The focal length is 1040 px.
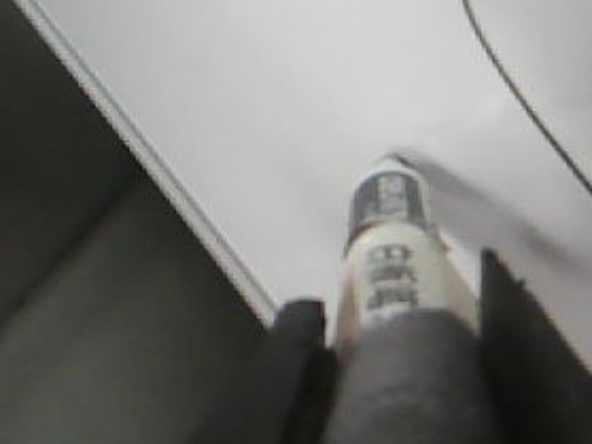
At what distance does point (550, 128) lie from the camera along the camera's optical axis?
0.149 metres

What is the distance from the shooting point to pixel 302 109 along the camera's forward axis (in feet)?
0.756

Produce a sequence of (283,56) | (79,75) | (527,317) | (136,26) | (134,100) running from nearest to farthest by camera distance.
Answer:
(527,317) → (283,56) → (136,26) → (134,100) → (79,75)

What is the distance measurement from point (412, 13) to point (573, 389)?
0.094 m

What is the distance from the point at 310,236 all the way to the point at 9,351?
1.130m

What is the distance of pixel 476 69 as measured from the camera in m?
0.159

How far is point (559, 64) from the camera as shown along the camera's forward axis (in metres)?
0.139

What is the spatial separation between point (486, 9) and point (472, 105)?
0.021 meters

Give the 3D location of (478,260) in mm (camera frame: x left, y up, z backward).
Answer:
(-34, -7, -193)

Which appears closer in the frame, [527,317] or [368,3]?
[527,317]

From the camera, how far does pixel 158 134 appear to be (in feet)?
1.241

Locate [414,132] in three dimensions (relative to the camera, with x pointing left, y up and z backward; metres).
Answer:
(-0.021, 0.016, -0.188)

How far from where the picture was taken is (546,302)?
178 mm

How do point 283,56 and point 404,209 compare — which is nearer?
point 404,209

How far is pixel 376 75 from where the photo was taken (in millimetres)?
189

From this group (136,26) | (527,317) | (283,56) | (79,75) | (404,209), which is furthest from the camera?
(79,75)

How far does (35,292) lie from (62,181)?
160 millimetres

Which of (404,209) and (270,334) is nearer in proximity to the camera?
(270,334)

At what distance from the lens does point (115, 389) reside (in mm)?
1260

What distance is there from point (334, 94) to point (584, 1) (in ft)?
0.288

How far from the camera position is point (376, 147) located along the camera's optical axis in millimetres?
207

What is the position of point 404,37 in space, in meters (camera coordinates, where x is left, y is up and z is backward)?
(-0.018, 0.031, -0.172)

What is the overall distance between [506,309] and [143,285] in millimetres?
1185
